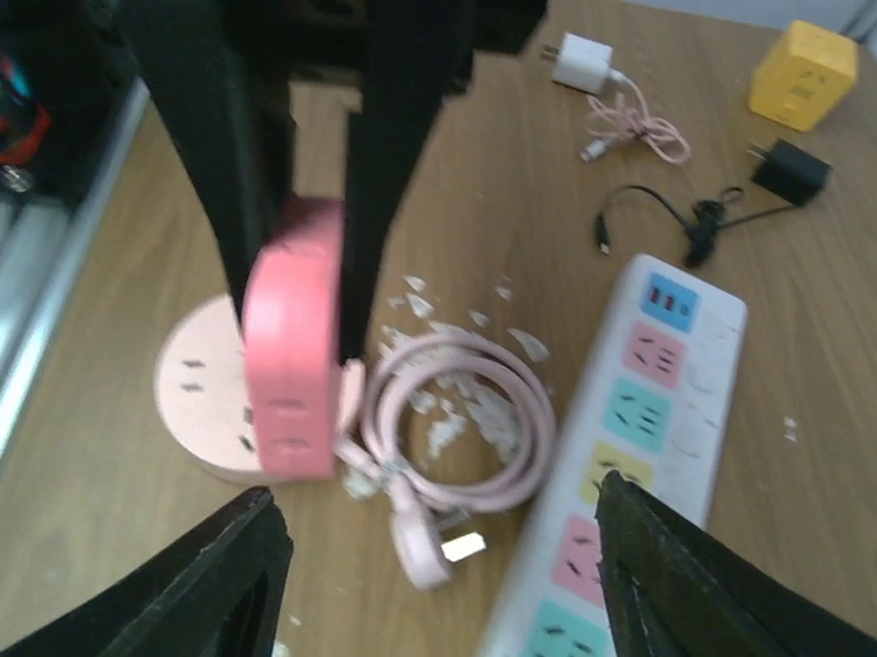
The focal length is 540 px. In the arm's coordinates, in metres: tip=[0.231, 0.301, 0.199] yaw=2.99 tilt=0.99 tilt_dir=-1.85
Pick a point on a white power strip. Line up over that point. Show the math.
White power strip: at (647, 416)
Spot straight below the gripper: (371, 591)
Gap right in the picture ≈ 0.143 m
Gap up in the picture ≈ 0.085 m
Picture right, in the arm's axes = (cos(yaw), sin(yaw)) = (cos(2.99), sin(2.99)) = (-0.989, 0.151)
Picture up, in the arm's axes = (-sin(yaw), cos(yaw)) = (-0.151, -0.989)
Move = gap right * picture right + gap up * picture up = 0.143 * (-0.989, 0.151) + 0.085 * (-0.151, -0.989) = (-0.154, -0.062) m
New position = tip + move = (0.231, 0.301) + (-0.154, -0.062) = (0.077, 0.239) m
Length of the move = sqrt((-0.154)^2 + (-0.062)^2) = 0.166 m
Lined up before the move (within 0.02 m)? 0.166 >= 0.02, so no
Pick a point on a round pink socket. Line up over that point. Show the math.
Round pink socket: at (202, 403)
Spot straight below the gripper: (371, 591)
Gap right in the picture ≈ -0.087 m
Gap up in the picture ≈ 0.080 m
Picture right, in the arm's axes = (cos(yaw), sin(yaw)) = (cos(2.99), sin(2.99)) = (-0.989, 0.151)
Picture up, in the arm's axes = (-sin(yaw), cos(yaw)) = (-0.151, -0.989)
Move = gap right * picture right + gap up * picture up = -0.087 * (-0.989, 0.151) + 0.080 * (-0.151, -0.989) = (0.074, -0.092) m
New position = tip + move = (0.231, 0.301) + (0.074, -0.092) = (0.305, 0.209) m
Length of the move = sqrt(0.074^2 + (-0.092)^2) = 0.118 m
Lined up before the move (within 0.02 m)? 0.118 >= 0.02, so no
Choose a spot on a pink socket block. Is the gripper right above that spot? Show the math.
Pink socket block: at (577, 574)
Spot straight below the gripper: (371, 591)
Gap right in the picture ≈ 0.093 m
Gap up in the picture ≈ 0.006 m
Picture right, in the arm's axes = (cos(yaw), sin(yaw)) = (cos(2.99), sin(2.99)) = (-0.989, 0.151)
Picture up, in the arm's axes = (-sin(yaw), cos(yaw)) = (-0.151, -0.989)
Move = gap right * picture right + gap up * picture up = 0.093 * (-0.989, 0.151) + 0.006 * (-0.151, -0.989) = (-0.093, 0.008) m
New position = tip + move = (0.231, 0.301) + (-0.093, 0.008) = (0.138, 0.309) m
Length of the move = sqrt((-0.093)^2 + 0.008^2) = 0.093 m
Lined up (within 0.02 m)? 0.093 >= 0.02, so no
